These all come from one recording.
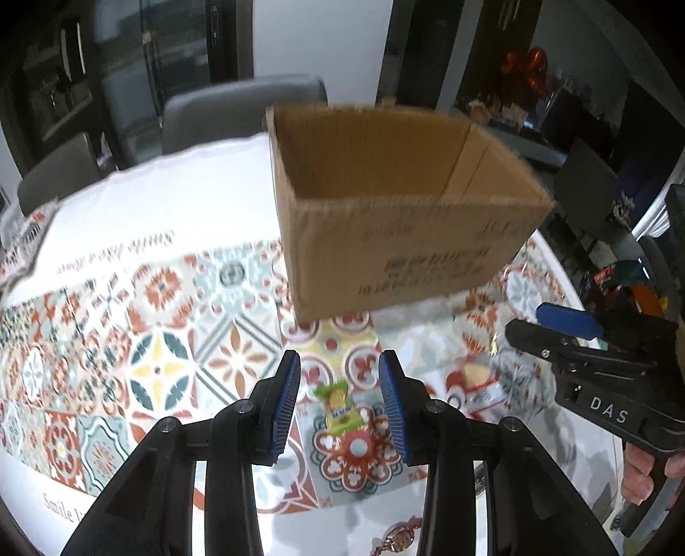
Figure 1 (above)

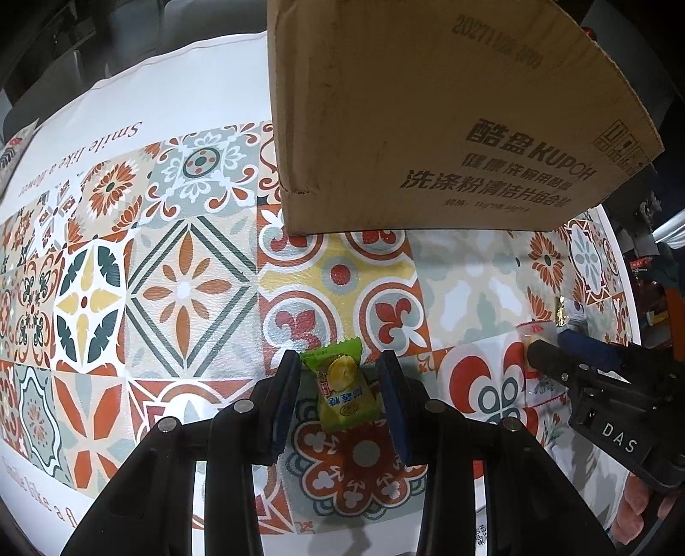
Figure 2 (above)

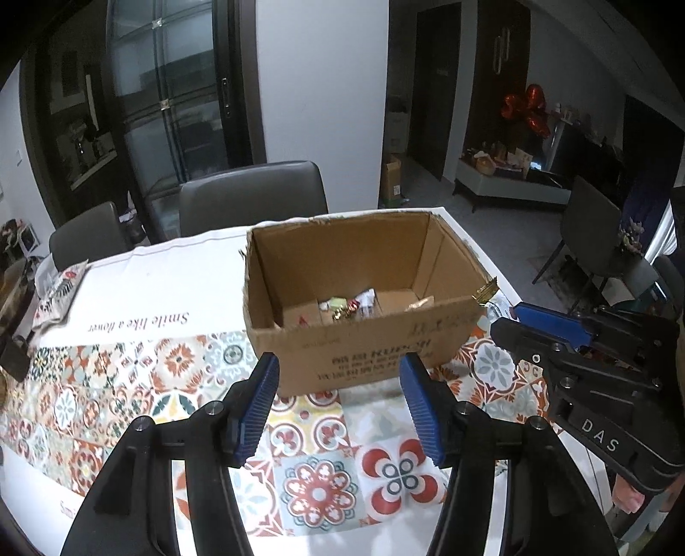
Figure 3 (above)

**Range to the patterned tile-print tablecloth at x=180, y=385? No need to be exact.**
Roughly 0.31 meters

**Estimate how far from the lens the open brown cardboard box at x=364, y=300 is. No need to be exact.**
Roughly 0.38 meters

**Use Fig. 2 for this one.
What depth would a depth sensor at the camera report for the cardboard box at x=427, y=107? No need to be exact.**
Roughly 0.06 meters

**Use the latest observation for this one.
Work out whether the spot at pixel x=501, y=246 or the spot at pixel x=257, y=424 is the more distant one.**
The spot at pixel x=501, y=246

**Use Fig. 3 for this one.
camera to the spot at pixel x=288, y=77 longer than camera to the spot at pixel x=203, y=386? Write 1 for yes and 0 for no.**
1

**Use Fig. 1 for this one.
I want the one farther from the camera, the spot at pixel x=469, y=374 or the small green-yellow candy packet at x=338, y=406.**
The spot at pixel x=469, y=374

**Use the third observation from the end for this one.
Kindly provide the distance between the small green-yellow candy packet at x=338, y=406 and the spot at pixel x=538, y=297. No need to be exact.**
Roughly 0.32 meters

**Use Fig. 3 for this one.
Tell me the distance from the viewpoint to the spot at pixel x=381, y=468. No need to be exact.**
Roughly 0.24 meters

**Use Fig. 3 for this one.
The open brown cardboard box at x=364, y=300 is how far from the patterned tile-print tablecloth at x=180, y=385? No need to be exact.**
Roughly 0.30 meters

